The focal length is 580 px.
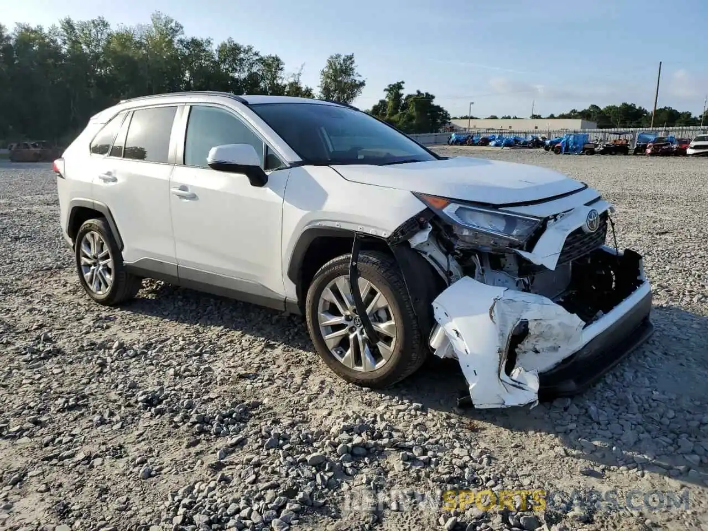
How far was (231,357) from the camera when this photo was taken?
14.1 feet

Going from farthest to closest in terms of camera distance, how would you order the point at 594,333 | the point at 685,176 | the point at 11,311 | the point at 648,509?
the point at 685,176
the point at 11,311
the point at 594,333
the point at 648,509

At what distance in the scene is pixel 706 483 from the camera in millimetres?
2721

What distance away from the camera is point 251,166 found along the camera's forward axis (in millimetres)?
3846

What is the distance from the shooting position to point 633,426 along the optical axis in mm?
3199

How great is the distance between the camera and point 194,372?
4.05 meters

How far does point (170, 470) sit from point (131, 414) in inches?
28.4

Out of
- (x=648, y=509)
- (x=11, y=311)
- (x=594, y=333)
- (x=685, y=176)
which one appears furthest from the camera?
(x=685, y=176)

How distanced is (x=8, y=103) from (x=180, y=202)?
61479 mm

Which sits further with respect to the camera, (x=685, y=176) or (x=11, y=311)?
(x=685, y=176)

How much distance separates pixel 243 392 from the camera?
147 inches

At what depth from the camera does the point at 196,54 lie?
73.5 m

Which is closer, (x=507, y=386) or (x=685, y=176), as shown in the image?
(x=507, y=386)

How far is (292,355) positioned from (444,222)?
1.66m

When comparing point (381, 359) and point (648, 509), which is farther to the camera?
point (381, 359)

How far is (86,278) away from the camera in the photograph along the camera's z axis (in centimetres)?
561

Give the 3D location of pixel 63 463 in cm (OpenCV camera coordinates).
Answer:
(-149, 102, 298)

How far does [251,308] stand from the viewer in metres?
5.31

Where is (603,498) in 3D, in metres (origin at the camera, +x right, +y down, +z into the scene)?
(1.13, 1.06, 2.64)

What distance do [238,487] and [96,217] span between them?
3.69m

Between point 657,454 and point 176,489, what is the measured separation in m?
2.39

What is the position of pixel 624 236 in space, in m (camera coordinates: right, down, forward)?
(3.92, -0.42, 8.42)

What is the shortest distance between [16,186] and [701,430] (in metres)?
19.9
